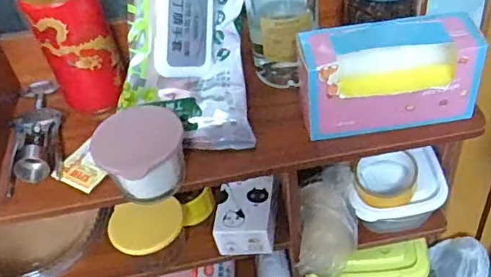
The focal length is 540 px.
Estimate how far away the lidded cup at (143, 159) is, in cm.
57.1
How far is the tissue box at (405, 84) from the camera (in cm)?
60.7
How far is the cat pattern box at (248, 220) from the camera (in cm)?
71.7
